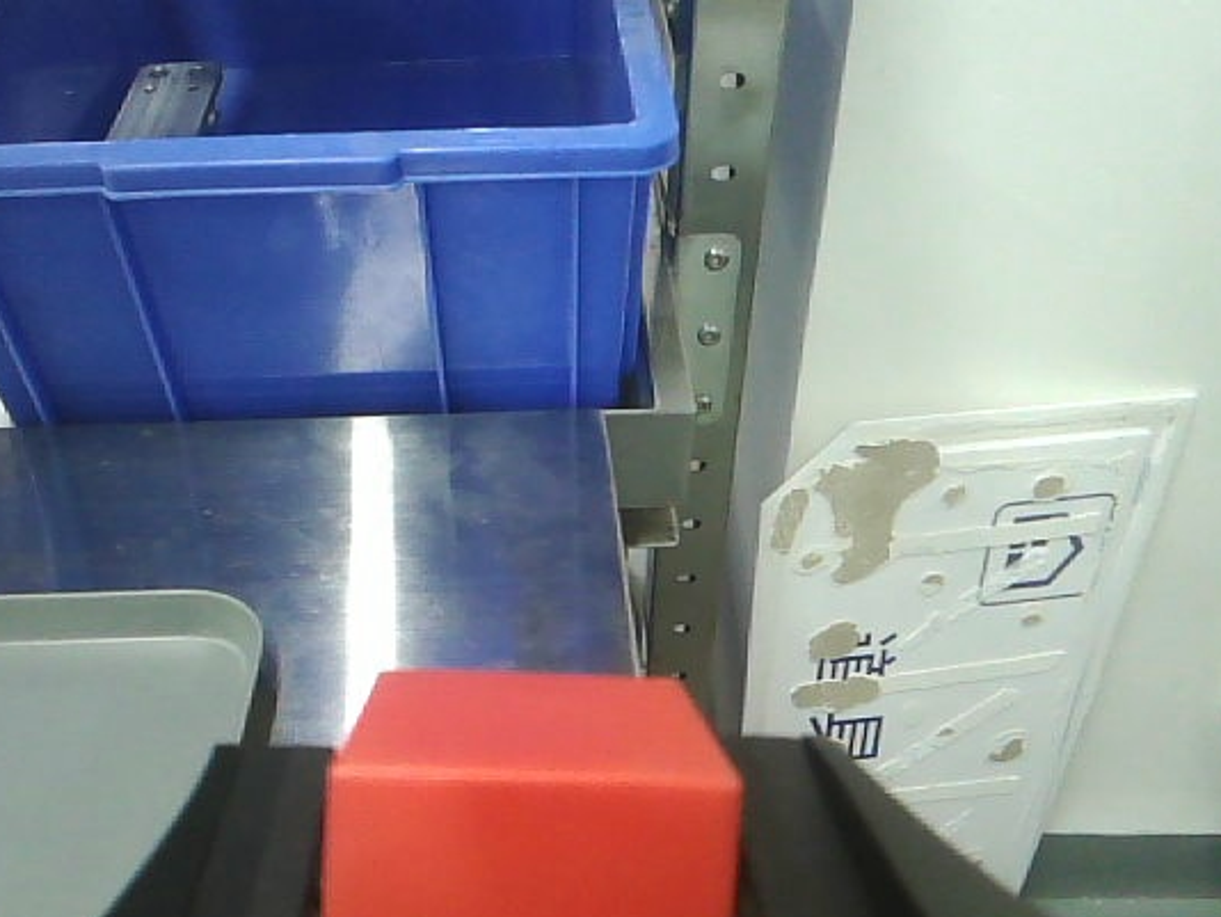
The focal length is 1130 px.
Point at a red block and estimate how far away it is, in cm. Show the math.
Location: (527, 908)
Edge pixels: (325, 884), (735, 884)
Apparent span = 735 - 325 = 410 px
Physical span ≈ 3.2 cm
Depth = focal length · physical span / apparent span = 1130 · 3.2 / 410 = 8.8 cm
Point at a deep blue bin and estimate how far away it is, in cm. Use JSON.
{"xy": [405, 222], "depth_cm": 49.4}
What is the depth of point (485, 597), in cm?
45.4
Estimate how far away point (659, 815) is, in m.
0.088
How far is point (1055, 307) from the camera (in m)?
0.790
